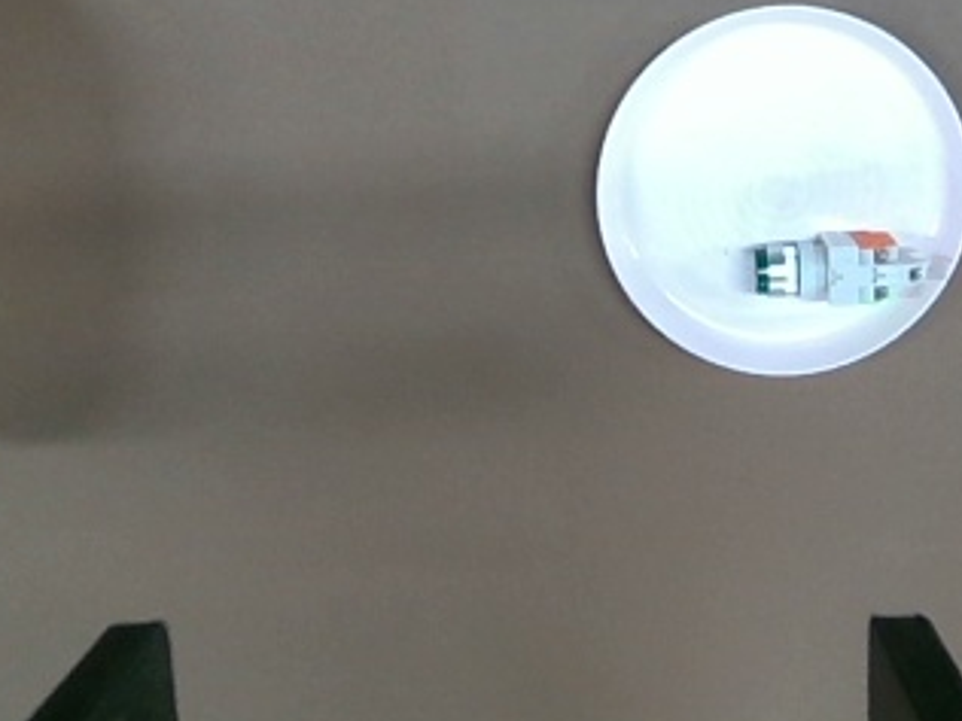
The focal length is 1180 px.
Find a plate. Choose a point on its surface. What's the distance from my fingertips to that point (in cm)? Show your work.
Where the fingertips would meet: at (522, 640), depth ≈ 16.4 cm
Plate: at (786, 123), depth ≈ 58.3 cm
Forward = object depth - fingertip depth = 58.3 - 16.4 = 41.9 cm
Right of the fingertips ≈ 10.3 cm
Down from the fingertips ≈ -10.3 cm
Straight-line distance = √(forward² + right² + down²) = √(41.9² + 10.3² + (-10.3)²) = 44.4 cm
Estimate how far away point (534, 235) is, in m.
0.60
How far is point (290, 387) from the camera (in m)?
0.62
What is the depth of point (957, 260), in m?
0.58
